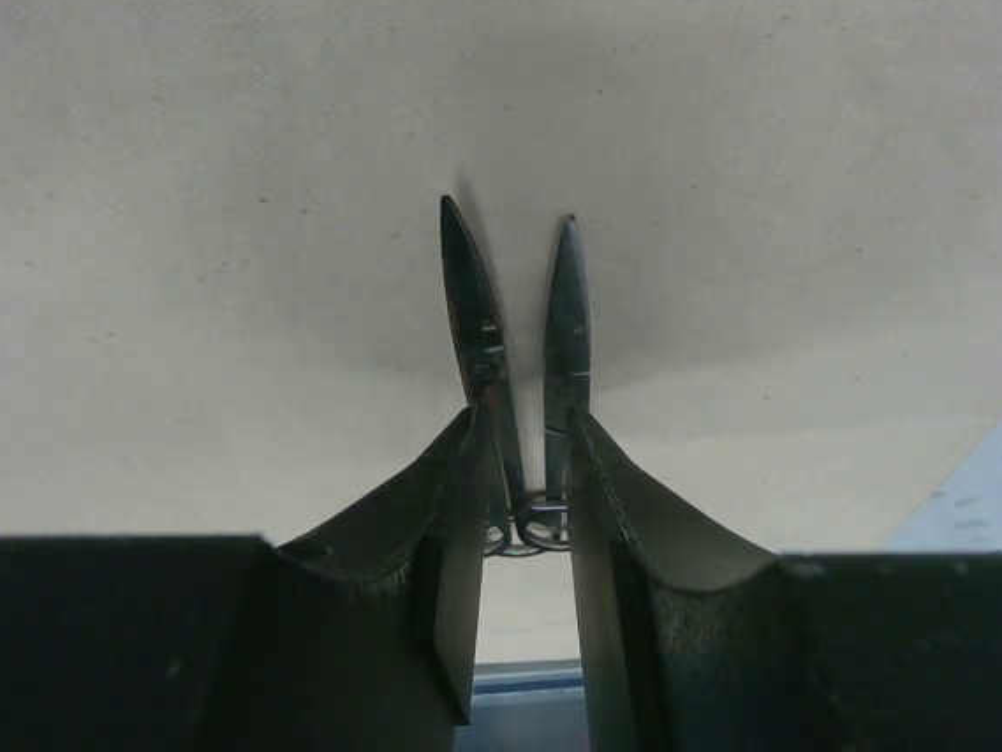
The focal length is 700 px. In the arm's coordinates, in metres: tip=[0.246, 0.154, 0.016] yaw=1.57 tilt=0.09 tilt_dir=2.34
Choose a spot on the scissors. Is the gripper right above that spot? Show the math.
Scissors: at (527, 522)
Spot straight below the gripper: (523, 392)
Gap right in the image ≈ 0.001 m
Gap up in the image ≈ -0.053 m
Image right, in the arm's axes = (cos(yaw), sin(yaw)) = (cos(1.57), sin(1.57)) = (0.001, 1.000)
Image up, in the arm's axes = (-sin(yaw), cos(yaw)) = (-1.000, 0.001)
Move = gap right × image right + gap up × image up = 0.001 × (0.001, 1.000) + (-0.053) × (-1.000, 0.001) = (0.053, 0.001) m
Goal = tip + move = (0.246, 0.154) + (0.053, 0.001) = (0.299, 0.155) m
Distance to move = √(0.053² + 0.001²) = 0.053 m
Lined up (within 0.02 m)? 0.053 ≥ 0.02, so no
